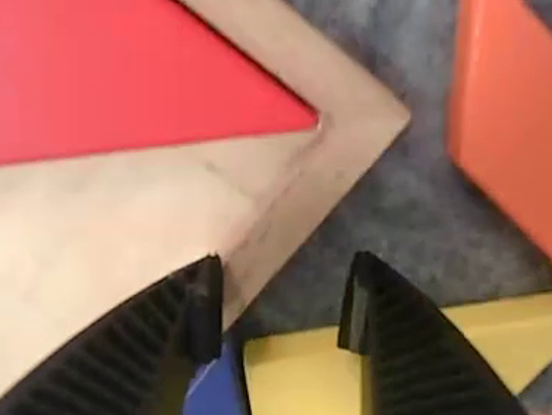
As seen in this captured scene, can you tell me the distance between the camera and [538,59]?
0.12 m

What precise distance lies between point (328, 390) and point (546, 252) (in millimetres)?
49

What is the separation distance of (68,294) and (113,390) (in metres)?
0.04

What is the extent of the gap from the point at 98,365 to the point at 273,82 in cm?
5.1

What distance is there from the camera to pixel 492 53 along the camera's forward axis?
0.11 m

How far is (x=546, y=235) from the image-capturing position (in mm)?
125

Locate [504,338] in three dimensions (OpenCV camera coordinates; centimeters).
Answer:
(4.4, 2.5, 13.2)

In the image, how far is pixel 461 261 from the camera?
5.36 inches

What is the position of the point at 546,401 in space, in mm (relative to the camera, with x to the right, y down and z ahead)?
(58, 41, 149)

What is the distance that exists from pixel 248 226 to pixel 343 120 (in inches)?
1.06

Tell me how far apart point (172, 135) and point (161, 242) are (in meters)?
0.03

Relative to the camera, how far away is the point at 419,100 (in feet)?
0.40

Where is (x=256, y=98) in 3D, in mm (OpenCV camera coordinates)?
(-3, -18, 107)

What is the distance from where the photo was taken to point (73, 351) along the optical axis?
9.7 cm

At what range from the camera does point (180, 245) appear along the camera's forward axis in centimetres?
12.5

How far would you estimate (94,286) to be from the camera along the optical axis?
12.8 cm

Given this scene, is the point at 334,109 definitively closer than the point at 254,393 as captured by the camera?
Yes

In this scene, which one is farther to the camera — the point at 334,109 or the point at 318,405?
the point at 318,405

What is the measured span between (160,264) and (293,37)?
5.0 centimetres

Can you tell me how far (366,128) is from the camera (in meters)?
0.11

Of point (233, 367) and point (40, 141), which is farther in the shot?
point (233, 367)
